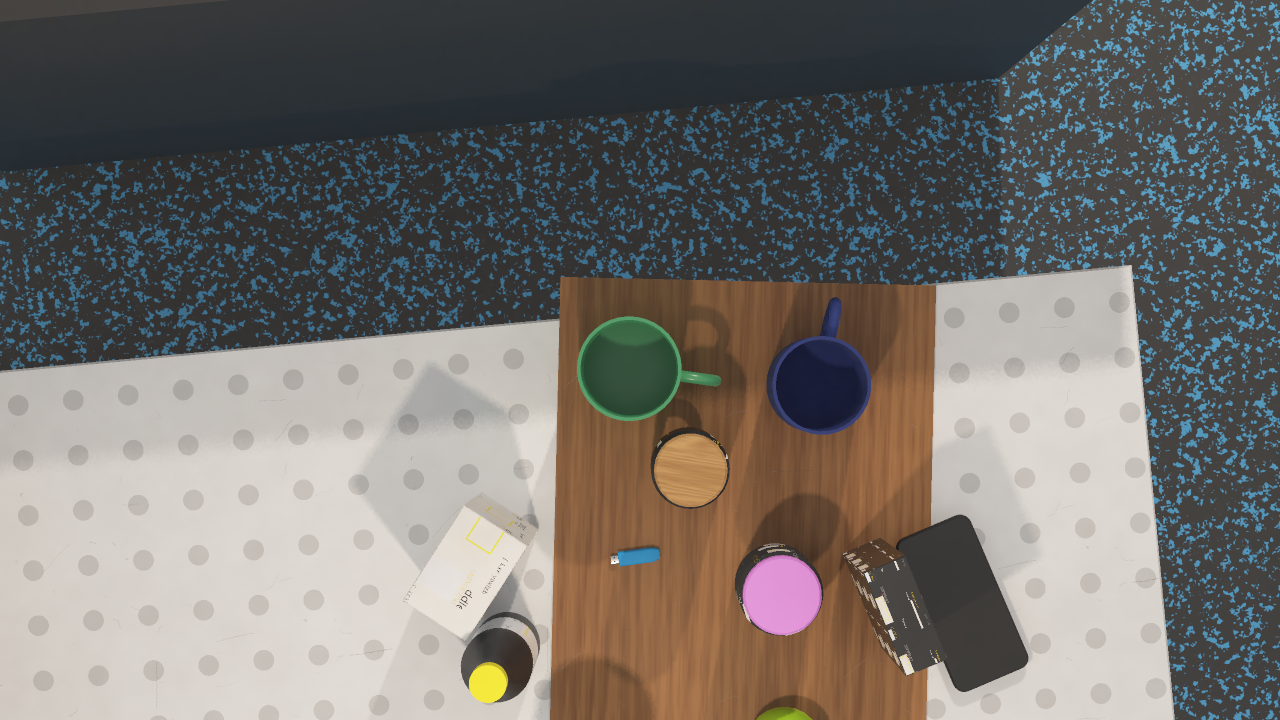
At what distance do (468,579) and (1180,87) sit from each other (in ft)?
4.07

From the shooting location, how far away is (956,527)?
1.83 m

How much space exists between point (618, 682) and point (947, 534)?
1.074 ft

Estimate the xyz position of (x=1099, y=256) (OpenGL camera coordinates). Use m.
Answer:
(0.559, 0.126, -2.462)

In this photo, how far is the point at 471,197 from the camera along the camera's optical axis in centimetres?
246.4

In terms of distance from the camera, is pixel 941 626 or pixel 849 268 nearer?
pixel 941 626

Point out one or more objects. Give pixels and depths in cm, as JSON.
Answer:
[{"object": "phone", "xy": [964, 603], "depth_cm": 183.2}, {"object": "plug", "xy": [636, 556], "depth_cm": 183.4}]

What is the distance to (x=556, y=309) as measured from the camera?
8.081ft

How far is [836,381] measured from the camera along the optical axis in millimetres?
1838

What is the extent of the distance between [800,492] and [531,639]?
0.28m

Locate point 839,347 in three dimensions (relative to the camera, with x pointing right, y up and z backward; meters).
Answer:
(0.179, 0.011, -1.815)

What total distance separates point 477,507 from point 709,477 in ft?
0.65

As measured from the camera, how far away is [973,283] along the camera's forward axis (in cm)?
184.5

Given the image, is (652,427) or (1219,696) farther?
(1219,696)

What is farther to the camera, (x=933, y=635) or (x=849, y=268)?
(x=849, y=268)

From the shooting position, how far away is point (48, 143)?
2.26 m

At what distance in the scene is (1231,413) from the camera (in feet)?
8.07

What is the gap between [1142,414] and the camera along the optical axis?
1.84 metres
